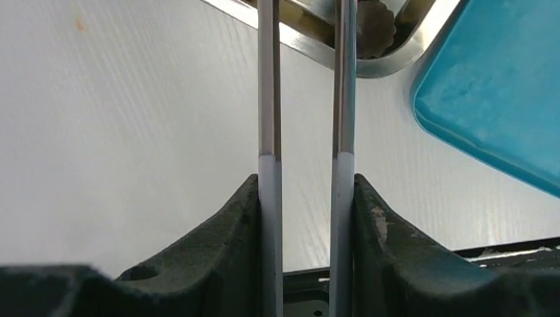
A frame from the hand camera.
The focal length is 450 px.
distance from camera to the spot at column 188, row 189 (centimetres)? 30.9 centimetres
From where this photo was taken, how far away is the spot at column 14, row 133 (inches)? 11.8 inches
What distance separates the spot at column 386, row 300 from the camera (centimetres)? 6.2 centimetres
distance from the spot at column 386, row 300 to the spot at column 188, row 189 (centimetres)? 25.8 centimetres
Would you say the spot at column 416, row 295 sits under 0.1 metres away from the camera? yes
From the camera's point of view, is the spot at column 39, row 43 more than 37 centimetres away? no
